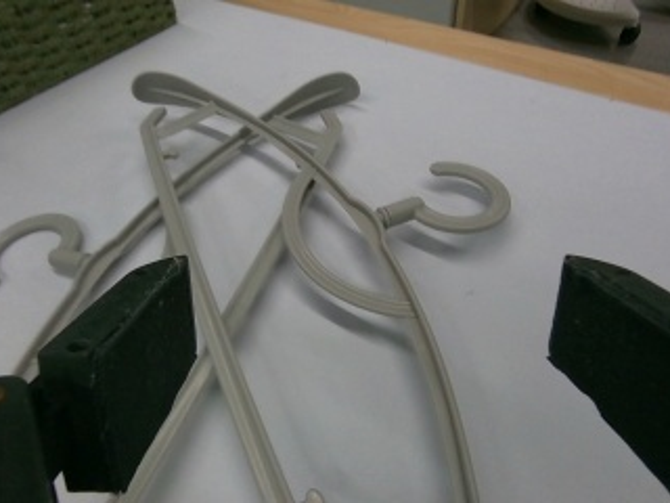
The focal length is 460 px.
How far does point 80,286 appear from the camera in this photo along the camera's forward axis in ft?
0.83

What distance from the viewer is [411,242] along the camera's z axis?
26.6 cm

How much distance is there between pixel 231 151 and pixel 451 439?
0.768ft

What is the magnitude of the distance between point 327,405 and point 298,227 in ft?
0.32

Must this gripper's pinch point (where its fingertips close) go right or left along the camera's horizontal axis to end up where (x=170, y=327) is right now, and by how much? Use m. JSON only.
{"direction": "left", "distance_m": 0.039}

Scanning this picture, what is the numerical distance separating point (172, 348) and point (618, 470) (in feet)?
0.61

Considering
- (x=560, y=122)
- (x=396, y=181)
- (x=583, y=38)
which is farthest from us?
(x=583, y=38)

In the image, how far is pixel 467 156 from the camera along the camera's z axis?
0.31m

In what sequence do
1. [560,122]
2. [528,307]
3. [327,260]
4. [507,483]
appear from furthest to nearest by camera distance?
[560,122], [327,260], [528,307], [507,483]

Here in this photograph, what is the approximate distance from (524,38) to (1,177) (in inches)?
67.85

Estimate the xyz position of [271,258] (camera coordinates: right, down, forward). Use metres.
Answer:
(-0.035, 0.004, 0.254)

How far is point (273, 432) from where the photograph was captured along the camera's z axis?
0.20 meters

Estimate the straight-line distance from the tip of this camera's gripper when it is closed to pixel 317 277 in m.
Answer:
0.12

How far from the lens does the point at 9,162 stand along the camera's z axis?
34.8 cm

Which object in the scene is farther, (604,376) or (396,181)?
(396,181)

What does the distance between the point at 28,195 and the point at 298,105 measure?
204 millimetres

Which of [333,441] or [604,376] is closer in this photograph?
[604,376]

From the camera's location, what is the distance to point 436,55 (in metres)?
0.40

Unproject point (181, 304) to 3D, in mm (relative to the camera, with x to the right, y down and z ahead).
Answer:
(-30, 11, 90)

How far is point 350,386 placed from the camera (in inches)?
8.33

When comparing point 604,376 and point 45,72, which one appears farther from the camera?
point 45,72

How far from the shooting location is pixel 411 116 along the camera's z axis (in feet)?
1.14

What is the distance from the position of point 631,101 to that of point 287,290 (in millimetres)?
316

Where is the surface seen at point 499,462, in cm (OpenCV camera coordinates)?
(6.7, 8.6, 18.6)

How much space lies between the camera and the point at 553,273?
24.4cm

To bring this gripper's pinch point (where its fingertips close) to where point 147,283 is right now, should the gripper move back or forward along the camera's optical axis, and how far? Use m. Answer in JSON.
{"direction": "back", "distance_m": 0.029}

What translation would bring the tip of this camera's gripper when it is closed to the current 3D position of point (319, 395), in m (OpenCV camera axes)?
(-0.015, 0.060, 0.098)
